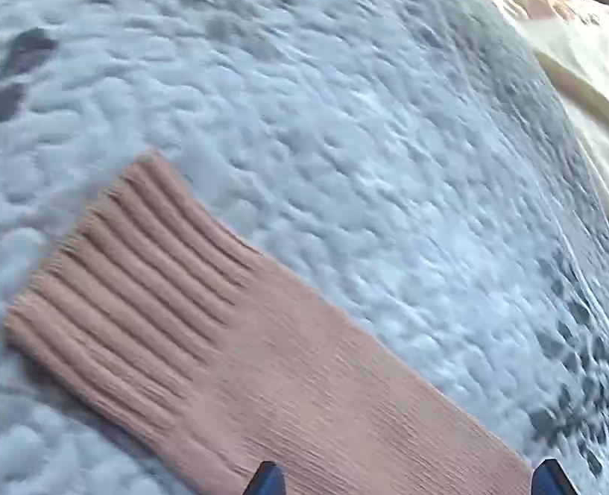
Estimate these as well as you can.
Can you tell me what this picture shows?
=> A pink knitted piece of clothing with a ribbed end lies on a pale blue-grey quilted cover with darker leaf-like patches, with two dark gripper tips at the bottom edge.
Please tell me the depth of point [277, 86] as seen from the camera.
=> 25.0 cm.
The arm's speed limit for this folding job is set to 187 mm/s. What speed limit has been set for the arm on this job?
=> 187 mm/s
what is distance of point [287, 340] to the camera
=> Its depth is about 19.3 cm.
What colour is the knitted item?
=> Dusty pink
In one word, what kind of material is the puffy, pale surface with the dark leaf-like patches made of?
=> Fabric
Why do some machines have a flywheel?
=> A flywheel stores rotational energy and helps keep the machine's speed steady.
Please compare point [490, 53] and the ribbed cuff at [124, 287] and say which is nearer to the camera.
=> That would be the ribbed cuff at [124, 287].
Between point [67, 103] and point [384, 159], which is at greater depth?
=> Point [384, 159] is the more distant one.
